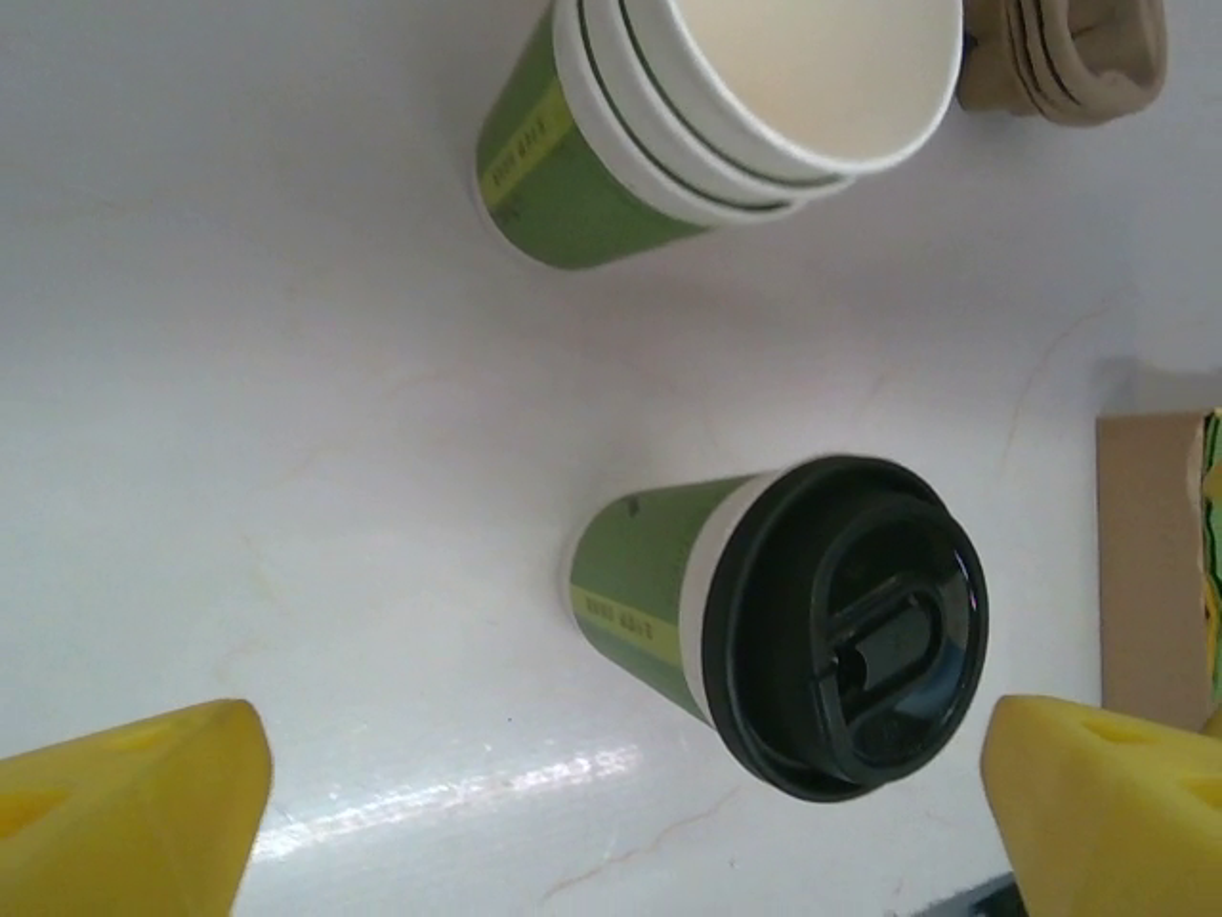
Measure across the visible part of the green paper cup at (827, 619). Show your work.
Actual size ≈ 10.5 cm
Opposite edges: (663, 490), (959, 722)
Size in pixels = √((959 - 663)² + (722 - 490)²) = 376 px
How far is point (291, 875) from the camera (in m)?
0.23
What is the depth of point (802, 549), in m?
0.18
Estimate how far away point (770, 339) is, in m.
0.33
